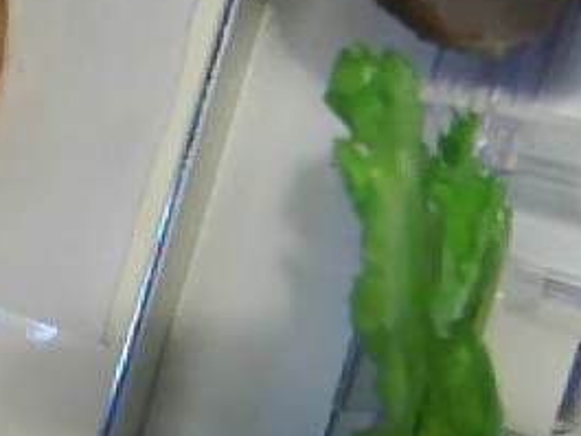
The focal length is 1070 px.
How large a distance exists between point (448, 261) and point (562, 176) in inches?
3.22

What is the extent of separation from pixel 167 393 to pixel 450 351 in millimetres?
124

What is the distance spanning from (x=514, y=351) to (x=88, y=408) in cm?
12.2

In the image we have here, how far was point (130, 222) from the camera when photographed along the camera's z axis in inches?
10.25

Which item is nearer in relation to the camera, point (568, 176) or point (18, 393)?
point (568, 176)

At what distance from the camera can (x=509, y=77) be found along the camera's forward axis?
0.746 feet

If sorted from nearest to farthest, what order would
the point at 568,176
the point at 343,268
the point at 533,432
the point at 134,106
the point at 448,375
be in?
the point at 448,375 < the point at 533,432 < the point at 568,176 < the point at 343,268 < the point at 134,106

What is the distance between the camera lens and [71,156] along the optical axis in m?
0.270

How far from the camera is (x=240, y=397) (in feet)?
0.807

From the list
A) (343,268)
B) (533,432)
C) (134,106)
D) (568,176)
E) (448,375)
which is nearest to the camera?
(448,375)

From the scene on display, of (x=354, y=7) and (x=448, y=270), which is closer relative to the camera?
(x=448, y=270)

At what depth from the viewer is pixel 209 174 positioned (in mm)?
254

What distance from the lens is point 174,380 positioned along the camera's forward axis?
10.01 inches

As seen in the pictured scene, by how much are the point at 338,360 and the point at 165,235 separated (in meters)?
0.050

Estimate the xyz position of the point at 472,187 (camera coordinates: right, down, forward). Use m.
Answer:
(0.025, -0.004, 0.150)

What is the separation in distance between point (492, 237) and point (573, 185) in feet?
0.246

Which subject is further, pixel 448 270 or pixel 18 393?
pixel 18 393

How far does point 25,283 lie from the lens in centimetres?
27.3

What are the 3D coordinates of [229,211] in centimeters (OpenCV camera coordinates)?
(-1.4, -0.2, 25.4)

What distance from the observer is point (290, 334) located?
24.3 centimetres

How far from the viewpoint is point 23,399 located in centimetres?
26.9

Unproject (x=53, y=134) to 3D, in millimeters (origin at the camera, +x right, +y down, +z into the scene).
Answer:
(-60, -21, 273)
